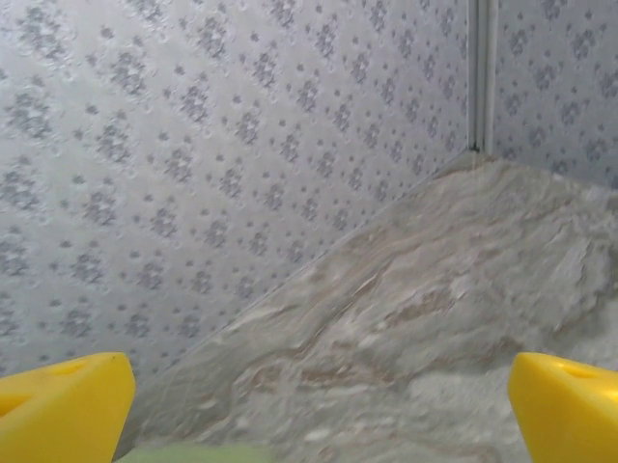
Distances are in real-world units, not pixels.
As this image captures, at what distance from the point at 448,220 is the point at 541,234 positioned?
16.0 cm

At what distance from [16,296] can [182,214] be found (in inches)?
8.98

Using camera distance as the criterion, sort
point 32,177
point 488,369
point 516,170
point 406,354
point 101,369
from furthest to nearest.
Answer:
point 516,170, point 406,354, point 488,369, point 32,177, point 101,369

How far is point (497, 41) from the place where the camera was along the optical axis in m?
0.769

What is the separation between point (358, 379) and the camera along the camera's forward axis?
0.539 metres

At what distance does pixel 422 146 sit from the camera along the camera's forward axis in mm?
829

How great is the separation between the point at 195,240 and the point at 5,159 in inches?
10.02

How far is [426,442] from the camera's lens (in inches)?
17.94

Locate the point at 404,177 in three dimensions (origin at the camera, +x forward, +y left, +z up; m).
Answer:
(0.834, -0.199, 0.119)

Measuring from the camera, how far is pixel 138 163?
49.6 centimetres

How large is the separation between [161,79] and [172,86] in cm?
1.5

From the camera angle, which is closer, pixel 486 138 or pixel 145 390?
pixel 145 390

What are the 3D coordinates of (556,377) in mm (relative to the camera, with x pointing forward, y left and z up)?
(75, -49, -29)

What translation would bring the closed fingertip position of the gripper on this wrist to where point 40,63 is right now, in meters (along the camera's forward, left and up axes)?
(0.304, 0.292, 0.214)

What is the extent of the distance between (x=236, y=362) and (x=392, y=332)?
10.06 inches

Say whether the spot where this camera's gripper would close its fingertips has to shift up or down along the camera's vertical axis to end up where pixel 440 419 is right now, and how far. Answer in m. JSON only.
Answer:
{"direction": "down", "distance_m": 0.200}

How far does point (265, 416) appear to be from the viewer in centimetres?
53.2

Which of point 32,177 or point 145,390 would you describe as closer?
point 32,177

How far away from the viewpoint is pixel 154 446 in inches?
21.21

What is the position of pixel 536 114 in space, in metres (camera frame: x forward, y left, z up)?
(0.791, -0.469, 0.248)

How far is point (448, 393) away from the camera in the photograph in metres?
0.493

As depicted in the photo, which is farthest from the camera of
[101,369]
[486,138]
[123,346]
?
[486,138]

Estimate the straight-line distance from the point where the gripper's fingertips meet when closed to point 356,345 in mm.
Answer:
511

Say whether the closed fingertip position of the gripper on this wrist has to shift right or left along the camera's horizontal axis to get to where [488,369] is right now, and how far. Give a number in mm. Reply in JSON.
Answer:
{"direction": "right", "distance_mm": 232}

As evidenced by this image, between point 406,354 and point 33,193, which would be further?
point 406,354

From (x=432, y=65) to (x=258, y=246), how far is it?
49.4cm

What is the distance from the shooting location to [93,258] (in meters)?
0.509
